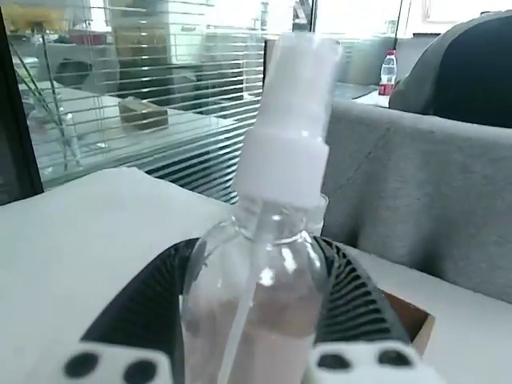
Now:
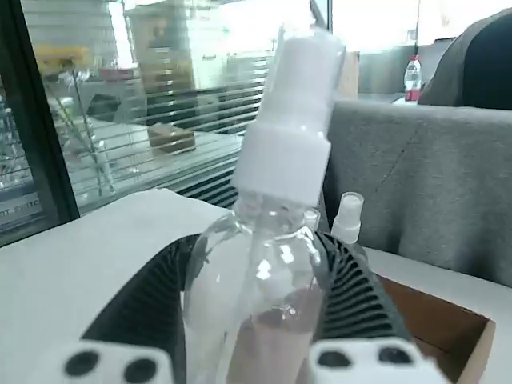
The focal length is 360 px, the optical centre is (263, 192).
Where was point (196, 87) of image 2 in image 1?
[172, 63]
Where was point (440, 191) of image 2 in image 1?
[400, 193]
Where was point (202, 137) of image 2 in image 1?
[175, 116]
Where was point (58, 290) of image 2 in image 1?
[20, 268]
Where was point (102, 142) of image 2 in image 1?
[70, 114]
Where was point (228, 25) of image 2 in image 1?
out of view
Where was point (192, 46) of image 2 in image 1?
[170, 20]
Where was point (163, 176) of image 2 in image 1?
[134, 154]
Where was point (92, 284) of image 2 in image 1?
[55, 263]
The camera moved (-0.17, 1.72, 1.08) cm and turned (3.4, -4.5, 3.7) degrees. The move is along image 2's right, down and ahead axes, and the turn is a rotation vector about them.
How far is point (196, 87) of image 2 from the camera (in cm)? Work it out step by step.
Match in image 1: (172, 63)
Lens distortion: small
Without the rotation = (172, 63) rotated by (-3.4, 4.5, -3.7) degrees = (196, 94)
Parallax in y = 94 - 87 = 7 px, too small to triangulate
Estimated depth ≈ 98.1 cm
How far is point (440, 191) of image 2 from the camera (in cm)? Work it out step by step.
Match in image 1: (400, 193)
Lens distortion: small
Without the rotation = (400, 193) rotated by (-3.4, 4.5, -3.7) degrees = (434, 205)
Parallax in y = 205 - 191 = 14 px
Pixels from centre = 205 - 192 = 13 px
Depth = (focal length * move down - pixels from centre * move ahead) / parallax = (360 * 1.72 - 13 * 1.08) / 14 = (619.2 - 14.04) / 14 = 605.16 / 14 = 43.2 cm
